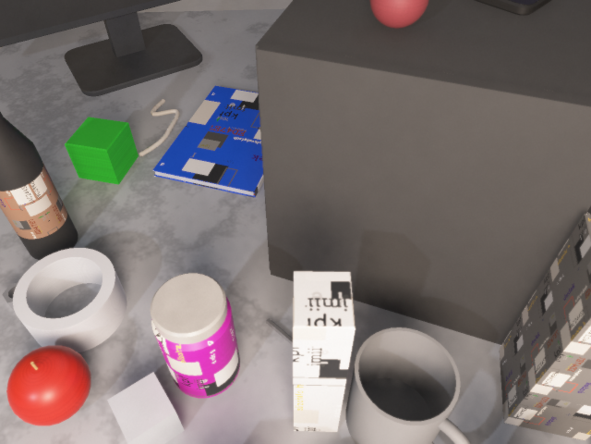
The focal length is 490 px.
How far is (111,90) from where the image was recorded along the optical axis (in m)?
0.81

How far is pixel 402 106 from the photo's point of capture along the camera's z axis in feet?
1.16

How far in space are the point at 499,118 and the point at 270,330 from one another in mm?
303

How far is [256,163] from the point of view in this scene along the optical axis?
678 mm

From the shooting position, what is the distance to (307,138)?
0.40 metres

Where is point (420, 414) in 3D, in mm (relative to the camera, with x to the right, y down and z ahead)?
(113, 175, 453)

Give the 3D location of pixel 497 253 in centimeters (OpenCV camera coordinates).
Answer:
(16.9, 2.7, 42.0)

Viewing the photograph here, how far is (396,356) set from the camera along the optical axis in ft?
1.46

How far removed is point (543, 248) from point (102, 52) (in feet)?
2.65

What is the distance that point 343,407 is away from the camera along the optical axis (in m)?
0.46

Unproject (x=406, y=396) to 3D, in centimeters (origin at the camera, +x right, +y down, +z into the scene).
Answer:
(10.4, 16.2, 46.5)

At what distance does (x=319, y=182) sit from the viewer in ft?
1.42

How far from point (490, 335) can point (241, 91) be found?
1.721 ft

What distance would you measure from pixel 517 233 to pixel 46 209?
46.9 centimetres

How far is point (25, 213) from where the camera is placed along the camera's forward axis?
0.52 meters

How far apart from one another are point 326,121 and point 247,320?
24.2cm

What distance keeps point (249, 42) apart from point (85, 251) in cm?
56.8

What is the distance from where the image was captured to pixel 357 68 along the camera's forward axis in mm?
343
